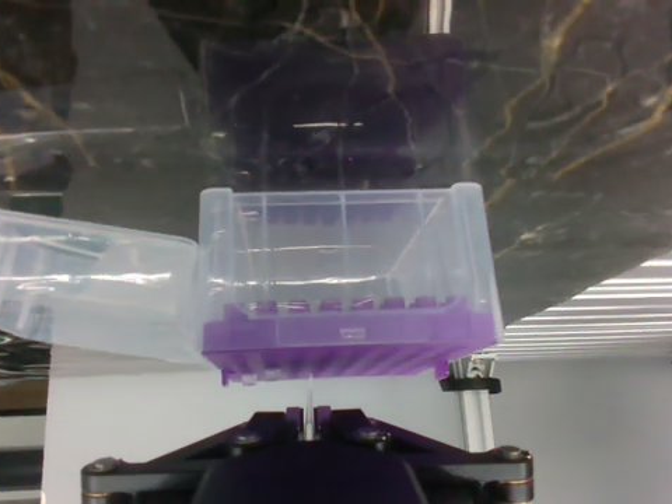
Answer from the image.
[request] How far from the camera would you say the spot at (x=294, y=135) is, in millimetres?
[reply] approximately 141 millimetres
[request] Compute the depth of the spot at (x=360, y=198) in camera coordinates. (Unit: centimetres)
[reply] approximately 17.7 centimetres
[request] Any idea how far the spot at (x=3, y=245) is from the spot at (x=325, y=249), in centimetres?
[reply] approximately 8.3 centimetres
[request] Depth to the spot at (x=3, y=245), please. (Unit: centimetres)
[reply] approximately 16.0 centimetres
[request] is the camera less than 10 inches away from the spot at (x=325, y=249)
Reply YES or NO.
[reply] YES
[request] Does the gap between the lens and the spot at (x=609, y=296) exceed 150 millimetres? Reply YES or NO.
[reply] YES
